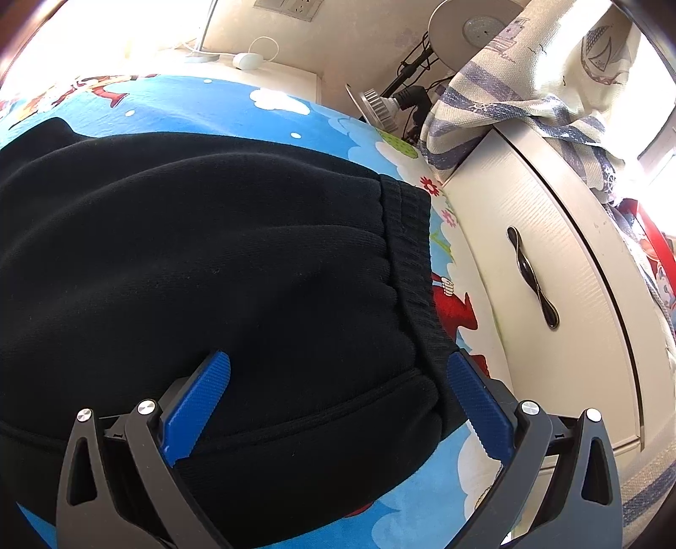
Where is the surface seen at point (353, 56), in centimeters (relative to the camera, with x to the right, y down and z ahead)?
(4.0, -64.4, 54.2)

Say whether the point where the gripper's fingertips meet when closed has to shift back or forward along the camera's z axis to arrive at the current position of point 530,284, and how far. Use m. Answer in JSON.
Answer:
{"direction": "forward", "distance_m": 0.082}

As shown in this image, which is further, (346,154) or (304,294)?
(346,154)

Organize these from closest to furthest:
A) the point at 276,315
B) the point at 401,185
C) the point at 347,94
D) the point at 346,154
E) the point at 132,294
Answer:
the point at 132,294, the point at 276,315, the point at 401,185, the point at 346,154, the point at 347,94

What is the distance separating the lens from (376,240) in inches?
6.08

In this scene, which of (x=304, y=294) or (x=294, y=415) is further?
(x=304, y=294)

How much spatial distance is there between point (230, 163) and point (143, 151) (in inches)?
2.60

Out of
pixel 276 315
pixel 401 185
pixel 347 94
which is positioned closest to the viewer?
pixel 276 315

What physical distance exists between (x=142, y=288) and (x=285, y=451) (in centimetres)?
8.7

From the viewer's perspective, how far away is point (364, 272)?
14.3cm

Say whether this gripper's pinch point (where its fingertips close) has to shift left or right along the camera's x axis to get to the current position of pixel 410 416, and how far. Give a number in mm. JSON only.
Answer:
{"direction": "right", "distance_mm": 31}

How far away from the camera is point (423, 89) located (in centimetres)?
42.3

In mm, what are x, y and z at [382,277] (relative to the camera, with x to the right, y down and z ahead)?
(24, -2, 147)

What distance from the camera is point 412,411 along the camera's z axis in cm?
10.6

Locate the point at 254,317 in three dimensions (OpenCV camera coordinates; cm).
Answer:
(-3.7, 1.6, 10.7)

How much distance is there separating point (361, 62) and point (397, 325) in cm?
78.5

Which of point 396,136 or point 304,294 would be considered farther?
point 396,136

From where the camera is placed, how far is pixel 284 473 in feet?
0.27

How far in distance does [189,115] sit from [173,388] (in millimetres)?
282

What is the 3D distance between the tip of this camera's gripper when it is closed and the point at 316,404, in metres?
0.03

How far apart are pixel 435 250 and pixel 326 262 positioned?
0.17 metres

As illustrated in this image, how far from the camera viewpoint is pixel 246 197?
0.12 meters

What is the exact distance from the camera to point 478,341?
0.728 ft

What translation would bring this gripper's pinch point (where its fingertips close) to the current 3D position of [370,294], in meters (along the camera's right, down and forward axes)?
(0.015, -0.029, 0.009)

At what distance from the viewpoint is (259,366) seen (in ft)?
0.33

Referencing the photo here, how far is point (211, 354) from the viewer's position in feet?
0.30

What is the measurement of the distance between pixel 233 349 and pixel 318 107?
1.264 feet
